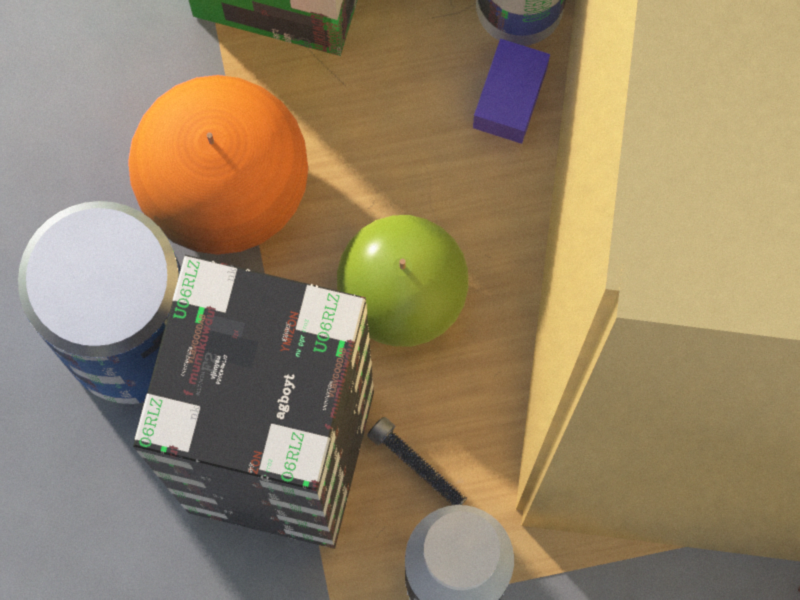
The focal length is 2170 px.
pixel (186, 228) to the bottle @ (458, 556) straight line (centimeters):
20.9
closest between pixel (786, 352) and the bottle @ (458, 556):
pixel (786, 352)
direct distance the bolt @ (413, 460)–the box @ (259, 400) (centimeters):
20.5
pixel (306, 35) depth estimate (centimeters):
102.0
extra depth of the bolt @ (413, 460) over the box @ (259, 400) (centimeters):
19.4
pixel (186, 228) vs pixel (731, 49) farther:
pixel (186, 228)
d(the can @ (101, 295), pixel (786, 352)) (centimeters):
40.0
